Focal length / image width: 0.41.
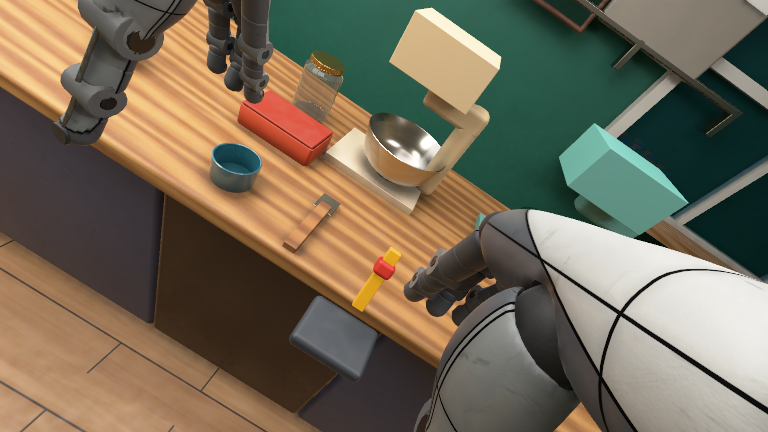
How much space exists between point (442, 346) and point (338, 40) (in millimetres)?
2444

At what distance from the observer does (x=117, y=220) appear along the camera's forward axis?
3.027 feet

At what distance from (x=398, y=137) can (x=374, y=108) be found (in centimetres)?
173.0

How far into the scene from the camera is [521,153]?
2.51 m

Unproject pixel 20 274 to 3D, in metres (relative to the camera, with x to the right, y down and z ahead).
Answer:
(-1.299, 0.209, 1.174)

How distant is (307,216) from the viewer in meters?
0.74

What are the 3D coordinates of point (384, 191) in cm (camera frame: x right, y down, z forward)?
(0.1, -7.0, 94.3)

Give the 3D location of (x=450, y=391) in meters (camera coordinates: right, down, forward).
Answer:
(0.018, 0.046, 0.087)

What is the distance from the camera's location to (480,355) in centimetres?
8.1

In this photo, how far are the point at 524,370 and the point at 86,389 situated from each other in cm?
149.5

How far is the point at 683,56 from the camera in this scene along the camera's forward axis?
1.83 metres

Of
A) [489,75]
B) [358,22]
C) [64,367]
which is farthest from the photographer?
[358,22]

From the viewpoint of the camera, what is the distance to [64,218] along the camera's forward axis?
1.01 m

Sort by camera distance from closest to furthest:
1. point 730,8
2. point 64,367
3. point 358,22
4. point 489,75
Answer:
1. point 489,75
2. point 64,367
3. point 730,8
4. point 358,22

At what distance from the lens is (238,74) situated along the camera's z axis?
259 millimetres

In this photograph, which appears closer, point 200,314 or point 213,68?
point 213,68

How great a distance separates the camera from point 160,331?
1.26m

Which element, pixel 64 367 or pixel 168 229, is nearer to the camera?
pixel 168 229

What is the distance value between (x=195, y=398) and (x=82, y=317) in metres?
0.50

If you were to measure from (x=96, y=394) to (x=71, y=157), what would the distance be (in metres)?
0.78

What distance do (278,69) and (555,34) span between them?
181.2 centimetres

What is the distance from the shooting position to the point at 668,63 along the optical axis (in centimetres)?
186.1
